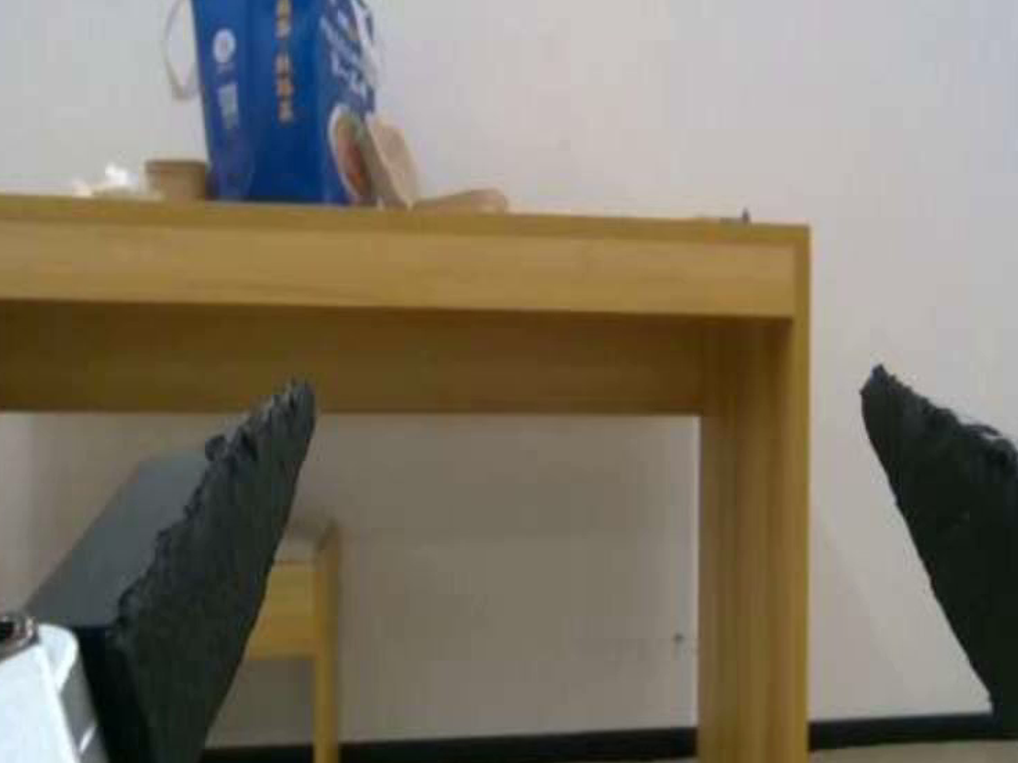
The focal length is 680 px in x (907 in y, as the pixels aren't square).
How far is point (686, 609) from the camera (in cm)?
145.4
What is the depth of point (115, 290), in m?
0.908
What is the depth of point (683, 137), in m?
1.422
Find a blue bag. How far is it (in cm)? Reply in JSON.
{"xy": [286, 64], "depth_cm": 96.0}
